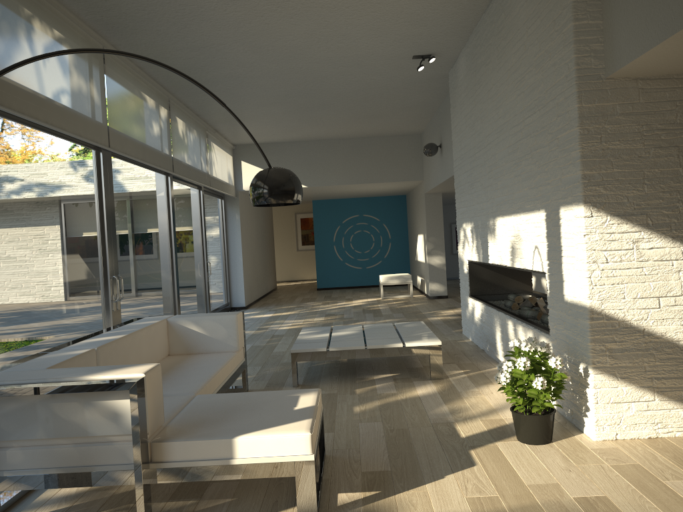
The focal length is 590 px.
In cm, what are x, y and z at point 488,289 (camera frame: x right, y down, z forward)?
(160, 44, 641)

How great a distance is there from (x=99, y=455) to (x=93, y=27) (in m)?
3.79

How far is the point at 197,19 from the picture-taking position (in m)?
4.86

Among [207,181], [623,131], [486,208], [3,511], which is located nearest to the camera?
[3,511]

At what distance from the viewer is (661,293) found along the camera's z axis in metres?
3.18

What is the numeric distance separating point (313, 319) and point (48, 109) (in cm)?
555

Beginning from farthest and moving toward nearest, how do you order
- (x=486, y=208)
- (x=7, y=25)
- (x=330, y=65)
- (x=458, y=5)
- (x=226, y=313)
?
(x=330, y=65) → (x=486, y=208) → (x=458, y=5) → (x=226, y=313) → (x=7, y=25)

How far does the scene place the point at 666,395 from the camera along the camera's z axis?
319 cm

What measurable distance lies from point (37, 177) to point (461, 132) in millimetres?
4143

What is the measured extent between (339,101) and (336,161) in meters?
2.93

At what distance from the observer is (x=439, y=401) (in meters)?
4.14

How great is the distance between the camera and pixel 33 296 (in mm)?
3958

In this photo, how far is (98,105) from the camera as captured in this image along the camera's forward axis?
502 centimetres

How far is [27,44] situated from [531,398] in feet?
12.7

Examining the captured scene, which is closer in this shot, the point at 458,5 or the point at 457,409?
the point at 457,409

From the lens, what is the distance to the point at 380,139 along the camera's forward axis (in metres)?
10.9

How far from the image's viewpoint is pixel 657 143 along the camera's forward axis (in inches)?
125

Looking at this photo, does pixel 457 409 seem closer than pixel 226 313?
Yes

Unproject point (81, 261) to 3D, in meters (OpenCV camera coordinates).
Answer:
(-2.06, 0.11, 4.69)

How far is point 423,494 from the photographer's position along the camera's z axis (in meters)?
2.66

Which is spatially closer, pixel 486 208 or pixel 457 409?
pixel 457 409

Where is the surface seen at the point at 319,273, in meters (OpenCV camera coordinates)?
(-0.53, 0.60, 14.38)

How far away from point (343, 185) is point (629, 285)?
26.2ft
